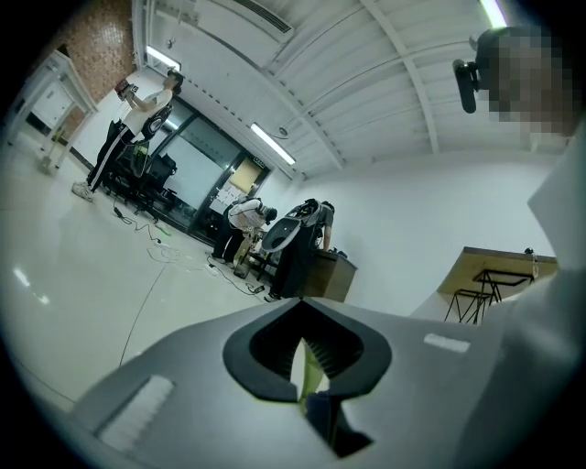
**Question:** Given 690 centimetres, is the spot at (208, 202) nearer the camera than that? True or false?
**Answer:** True

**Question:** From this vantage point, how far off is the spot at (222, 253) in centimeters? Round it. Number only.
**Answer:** 202

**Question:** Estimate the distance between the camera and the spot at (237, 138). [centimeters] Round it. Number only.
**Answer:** 304

